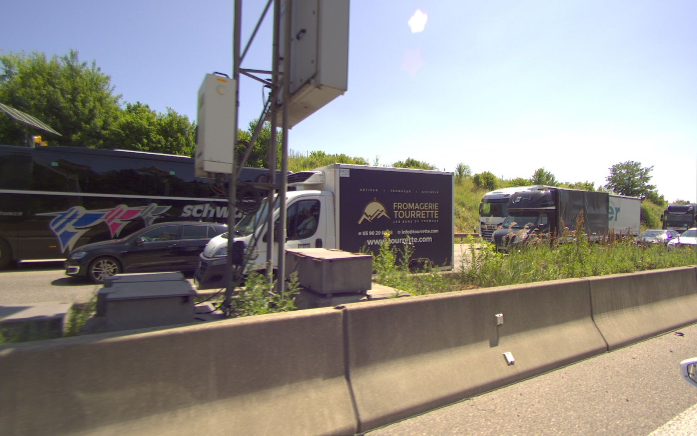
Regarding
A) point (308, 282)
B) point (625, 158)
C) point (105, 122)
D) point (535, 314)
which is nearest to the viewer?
point (308, 282)

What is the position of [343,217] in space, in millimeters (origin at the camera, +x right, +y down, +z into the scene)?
(-153, -66, 6853)

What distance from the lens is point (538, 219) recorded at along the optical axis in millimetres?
17703

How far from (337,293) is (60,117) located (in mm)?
28006

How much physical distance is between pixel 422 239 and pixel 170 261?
21.1 feet

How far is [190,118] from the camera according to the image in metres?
3.26

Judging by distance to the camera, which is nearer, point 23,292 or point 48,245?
point 23,292

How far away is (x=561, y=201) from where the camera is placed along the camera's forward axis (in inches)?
696

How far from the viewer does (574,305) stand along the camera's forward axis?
4.29m

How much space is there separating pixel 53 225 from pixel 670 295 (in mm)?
14948

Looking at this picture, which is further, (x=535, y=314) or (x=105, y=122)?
(x=105, y=122)

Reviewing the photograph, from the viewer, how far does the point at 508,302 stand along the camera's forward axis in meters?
3.70

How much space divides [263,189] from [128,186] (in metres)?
10.4

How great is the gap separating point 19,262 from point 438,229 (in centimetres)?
1275

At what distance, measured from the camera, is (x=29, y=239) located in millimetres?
10442

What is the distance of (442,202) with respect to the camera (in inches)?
321

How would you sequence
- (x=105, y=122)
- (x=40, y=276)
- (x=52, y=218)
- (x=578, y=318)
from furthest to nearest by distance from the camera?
(x=105, y=122), (x=52, y=218), (x=40, y=276), (x=578, y=318)

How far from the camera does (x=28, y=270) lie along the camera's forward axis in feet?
31.7

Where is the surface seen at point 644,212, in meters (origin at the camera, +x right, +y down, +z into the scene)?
(45.17, -1.16, 54.98)

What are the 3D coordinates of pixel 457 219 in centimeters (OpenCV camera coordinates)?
(253, -2, 847)

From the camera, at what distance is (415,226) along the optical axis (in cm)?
768

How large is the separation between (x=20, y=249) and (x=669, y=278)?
1544 centimetres

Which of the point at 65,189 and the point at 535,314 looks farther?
the point at 65,189
